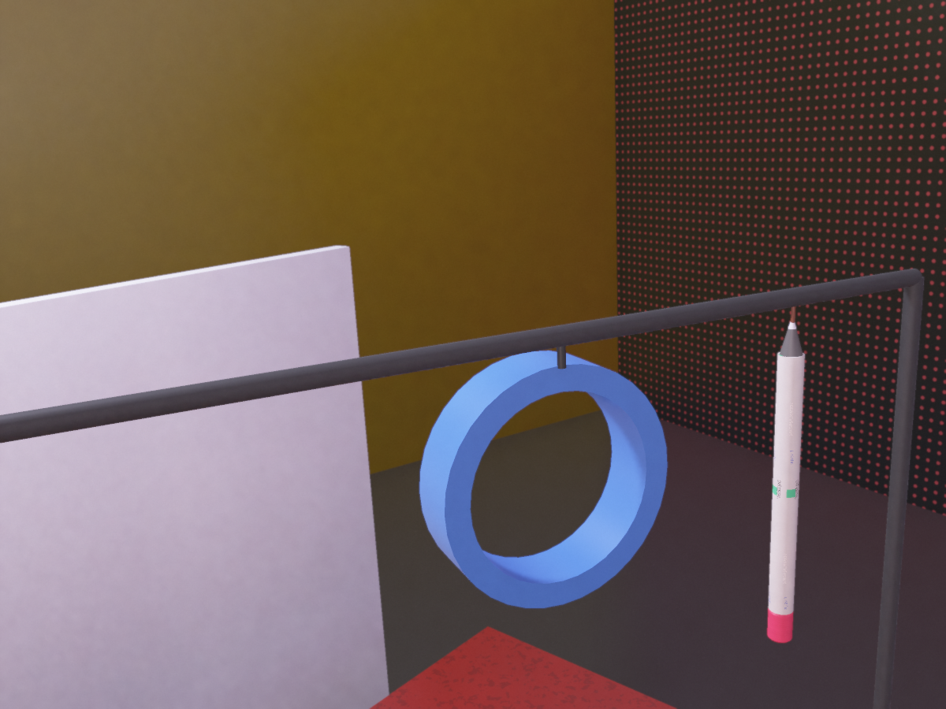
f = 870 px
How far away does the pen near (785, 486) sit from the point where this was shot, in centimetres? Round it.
Approximately 37cm.
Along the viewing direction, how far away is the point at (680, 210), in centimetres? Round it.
Approximately 380cm.
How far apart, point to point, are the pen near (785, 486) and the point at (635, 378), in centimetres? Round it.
Approximately 393cm.
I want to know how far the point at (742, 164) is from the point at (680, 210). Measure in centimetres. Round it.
Approximately 39cm.
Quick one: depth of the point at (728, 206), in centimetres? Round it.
Approximately 358cm.
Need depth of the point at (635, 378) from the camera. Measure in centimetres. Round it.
Approximately 425cm.
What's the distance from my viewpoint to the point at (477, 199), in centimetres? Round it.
Approximately 371cm.
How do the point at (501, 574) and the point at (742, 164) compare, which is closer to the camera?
The point at (501, 574).
